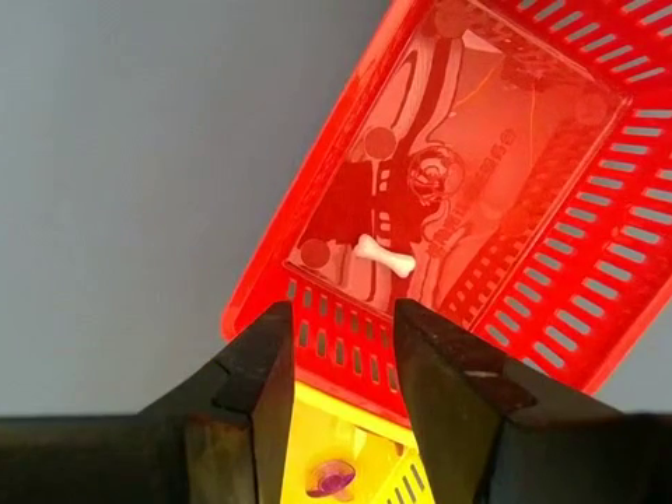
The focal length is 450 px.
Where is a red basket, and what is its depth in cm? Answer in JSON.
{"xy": [528, 153], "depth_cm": 17.6}
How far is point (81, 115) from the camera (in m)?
0.174
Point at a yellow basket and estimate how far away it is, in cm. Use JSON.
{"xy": [338, 433], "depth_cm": 20.4}
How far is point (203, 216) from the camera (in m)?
0.183
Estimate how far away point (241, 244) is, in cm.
18.6
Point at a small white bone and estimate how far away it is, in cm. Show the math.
Pixel: (370, 251)
Endpoints: (357, 242), (412, 269)
Size in pixels = sqrt((412 - 357)^2 + (269 - 242)^2) = 61 px
Physical size ≈ 2.5 cm
Distance = focal length * physical size / size in pixels = 450 * 2.5 / 61 = 18.4 cm
